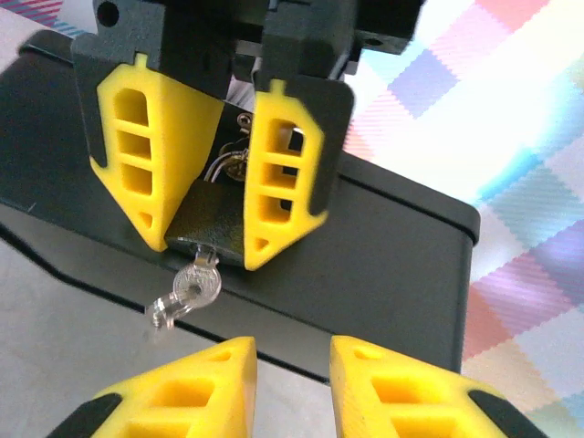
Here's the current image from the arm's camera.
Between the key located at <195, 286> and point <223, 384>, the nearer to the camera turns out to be point <223, 384>.
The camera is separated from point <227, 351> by 8.1 cm.
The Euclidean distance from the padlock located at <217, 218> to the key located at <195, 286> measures 2.5 cm.
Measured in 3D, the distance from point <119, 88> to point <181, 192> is 4.1 cm.
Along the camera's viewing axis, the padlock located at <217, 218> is 12.9 cm out.
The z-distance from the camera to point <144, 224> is 12.1 cm.
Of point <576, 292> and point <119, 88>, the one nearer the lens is point <119, 88>.
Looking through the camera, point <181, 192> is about 12.7 cm away.
